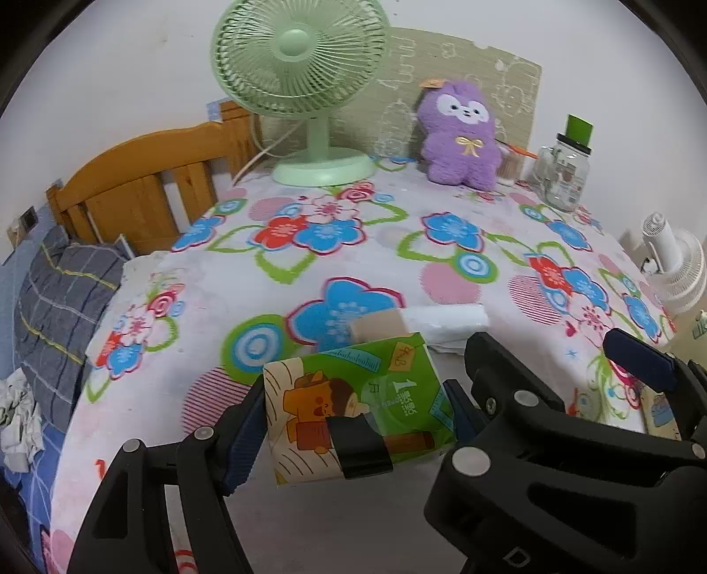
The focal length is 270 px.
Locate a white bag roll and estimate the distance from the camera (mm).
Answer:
(442,325), 157 mm

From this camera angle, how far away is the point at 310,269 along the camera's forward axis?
0.760 ft

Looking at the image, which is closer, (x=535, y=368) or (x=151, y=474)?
(x=151, y=474)

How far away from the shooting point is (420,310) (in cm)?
16.7

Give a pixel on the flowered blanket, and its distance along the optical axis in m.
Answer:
[376,247], 0.256 m

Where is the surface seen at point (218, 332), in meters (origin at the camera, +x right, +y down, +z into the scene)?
(-0.102, 0.018, 0.183)

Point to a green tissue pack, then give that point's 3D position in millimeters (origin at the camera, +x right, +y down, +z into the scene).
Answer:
(354, 398), at (-1, 34, 100)

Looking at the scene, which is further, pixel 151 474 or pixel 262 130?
pixel 262 130

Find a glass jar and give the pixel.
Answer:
[564,172]

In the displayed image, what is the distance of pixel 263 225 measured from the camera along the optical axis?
0.939ft

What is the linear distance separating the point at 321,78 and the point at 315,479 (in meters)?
0.358

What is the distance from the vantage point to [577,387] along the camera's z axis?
0.150m

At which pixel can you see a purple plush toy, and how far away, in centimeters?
(460, 137), 34.0 centimeters

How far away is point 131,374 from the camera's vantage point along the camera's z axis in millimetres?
151

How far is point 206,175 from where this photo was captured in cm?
49.5

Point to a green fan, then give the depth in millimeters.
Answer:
(305, 88), 235 millimeters

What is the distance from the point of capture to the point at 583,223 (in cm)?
35.6

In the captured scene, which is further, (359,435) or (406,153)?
(406,153)

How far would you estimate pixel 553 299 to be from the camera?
0.214 meters

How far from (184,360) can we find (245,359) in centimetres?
5.0

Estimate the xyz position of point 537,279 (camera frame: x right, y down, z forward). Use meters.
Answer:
(0.185, -0.030, 0.233)

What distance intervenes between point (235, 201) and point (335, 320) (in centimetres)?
26.9

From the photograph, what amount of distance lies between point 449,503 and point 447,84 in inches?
21.60
